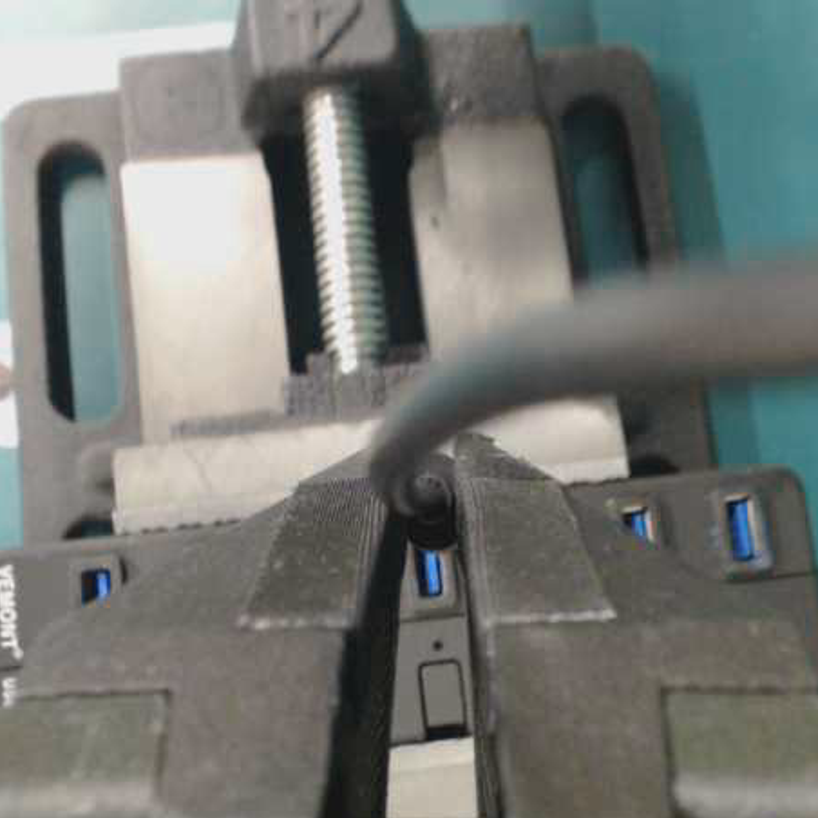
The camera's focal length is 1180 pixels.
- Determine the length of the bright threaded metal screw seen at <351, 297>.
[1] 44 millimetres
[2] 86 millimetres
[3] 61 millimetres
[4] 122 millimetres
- [3]
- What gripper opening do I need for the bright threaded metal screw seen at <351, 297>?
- 12 millimetres
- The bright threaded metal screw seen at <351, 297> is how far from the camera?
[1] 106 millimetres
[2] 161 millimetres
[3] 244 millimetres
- [3]
